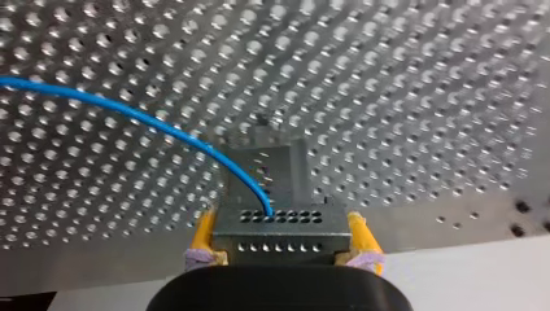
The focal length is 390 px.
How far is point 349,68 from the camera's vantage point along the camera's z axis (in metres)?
0.280

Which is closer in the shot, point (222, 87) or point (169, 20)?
point (169, 20)

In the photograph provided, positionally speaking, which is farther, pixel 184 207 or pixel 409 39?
pixel 184 207

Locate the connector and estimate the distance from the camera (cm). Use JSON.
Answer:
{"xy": [276, 220], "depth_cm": 12.0}

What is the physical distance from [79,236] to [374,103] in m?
0.290

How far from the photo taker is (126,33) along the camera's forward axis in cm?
26.6

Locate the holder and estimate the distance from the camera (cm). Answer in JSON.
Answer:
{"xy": [283, 170], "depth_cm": 18.0}

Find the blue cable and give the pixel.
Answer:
(122, 109)

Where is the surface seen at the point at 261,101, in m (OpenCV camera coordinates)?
(-0.012, -0.049, 0.294)

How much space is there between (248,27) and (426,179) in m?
0.192

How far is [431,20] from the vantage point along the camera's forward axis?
0.859 feet

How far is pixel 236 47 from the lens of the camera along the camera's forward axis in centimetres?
27.1

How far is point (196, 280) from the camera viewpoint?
0.080 metres

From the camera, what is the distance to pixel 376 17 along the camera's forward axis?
0.261 metres

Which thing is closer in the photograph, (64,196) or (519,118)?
(519,118)

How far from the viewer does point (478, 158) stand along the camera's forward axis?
1.057 ft

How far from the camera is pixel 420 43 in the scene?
27.0 cm

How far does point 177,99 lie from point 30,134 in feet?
0.400

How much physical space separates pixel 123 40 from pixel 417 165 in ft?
0.798

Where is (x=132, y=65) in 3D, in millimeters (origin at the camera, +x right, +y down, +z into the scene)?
(-102, -72, 277)
